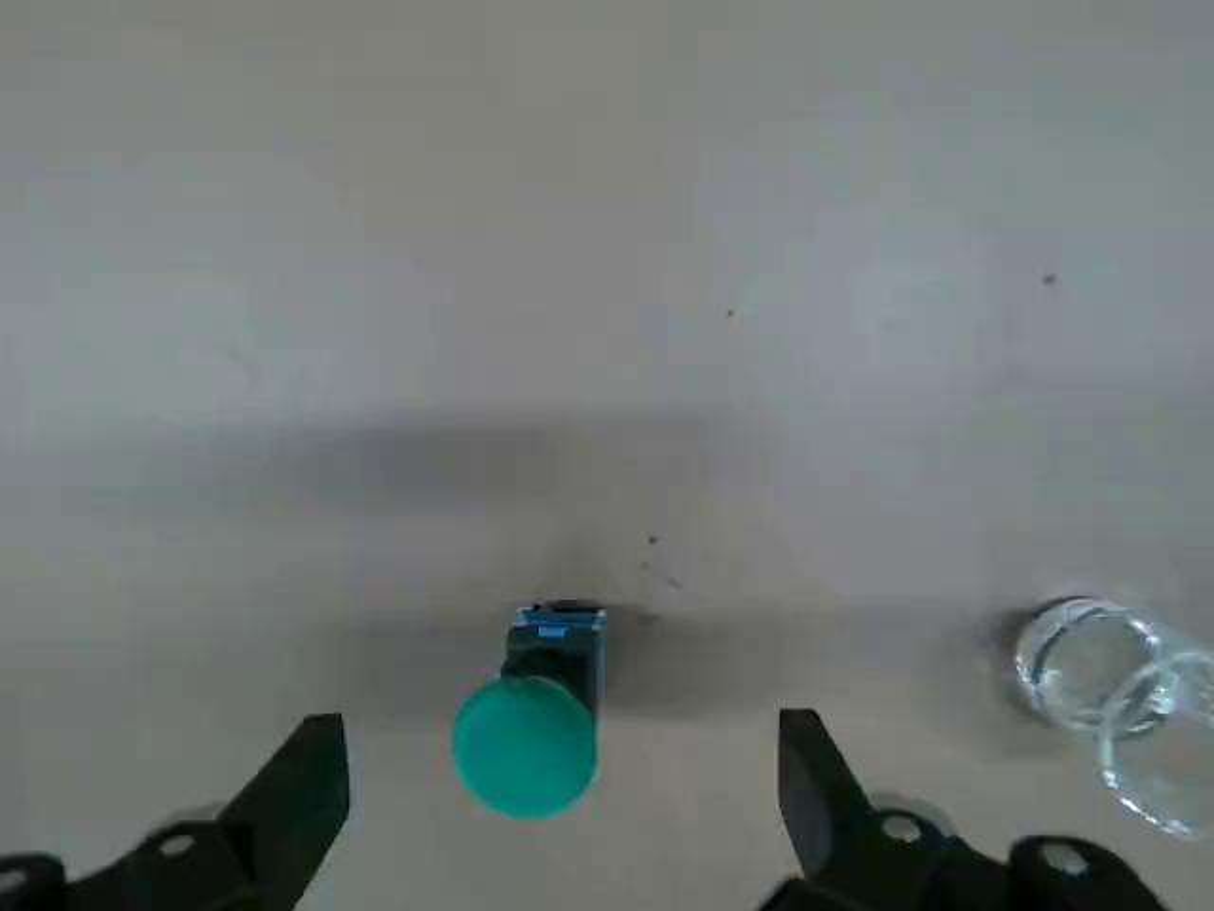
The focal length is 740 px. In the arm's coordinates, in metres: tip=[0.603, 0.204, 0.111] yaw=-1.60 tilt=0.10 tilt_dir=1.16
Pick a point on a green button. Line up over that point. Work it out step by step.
Green button: pixel (528, 746)
Where the gripper would land: (614, 590)
Error right in the image ≈ -0.015 m
Error up in the image ≈ -0.020 m
Image right, in the arm's axes = (cos(yaw), sin(yaw)) = (cos(-1.60), sin(-1.60)) = (-0.029, -1.000)
Image up, in the arm's axes = (-sin(yaw), cos(yaw)) = (1.000, -0.029)
Move = error right * image right + error up * image up = -0.015 * (-0.029, -1.000) + (-0.020) * (1.000, -0.029) = (-0.020, 0.016) m
New position = tip + move = (0.603, 0.204) + (-0.020, 0.016) = (0.583, 0.220) m
Length of the move = sqrt((-0.020)^2 + 0.016^2) = 0.026 m
Lined up before the move (within 0.02 m)? 0.026 >= 0.02, so no
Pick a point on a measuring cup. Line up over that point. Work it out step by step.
Measuring cup: pixel (1122, 687)
Where the gripper would land: (614, 590)
Error right in the image ≈ 0.172 m
Error up in the image ≈ -0.032 m
Image right, in the arm's axes = (cos(yaw), sin(yaw)) = (cos(-1.60), sin(-1.60)) = (-0.029, -1.000)
Image up, in the arm's axes = (-sin(yaw), cos(yaw)) = (1.000, -0.029)
Move = error right * image right + error up * image up = 0.172 * (-0.029, -1.000) + (-0.032) * (1.000, -0.029) = (-0.037, -0.171) m
New position = tip + move = (0.603, 0.204) + (-0.037, -0.171) = (0.566, 0.033) m
Length of the move = sqrt((-0.037)^2 + (-0.171)^2) = 0.175 m
Lined up before the move (within 0.02 m)? 0.175 >= 0.02, so no
